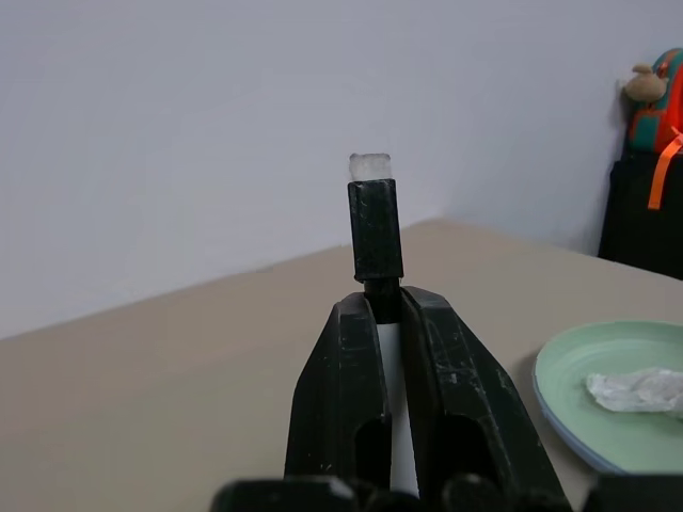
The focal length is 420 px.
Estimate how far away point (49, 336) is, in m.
0.46
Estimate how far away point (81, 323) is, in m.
0.48
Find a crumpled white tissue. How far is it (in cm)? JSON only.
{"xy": [638, 389], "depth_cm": 30.6}
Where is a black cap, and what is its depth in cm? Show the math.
Pixel: (376, 229)
Opposite edges: (371, 181), (379, 278)
Size in the image = √((379 - 371)² + (278 - 181)²) = 97 px
Real size ≈ 2.3 cm
Distance = focal length × real size / size in the image = 420 × 2.3 / 97 = 10.0 cm
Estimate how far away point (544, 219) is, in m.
0.94
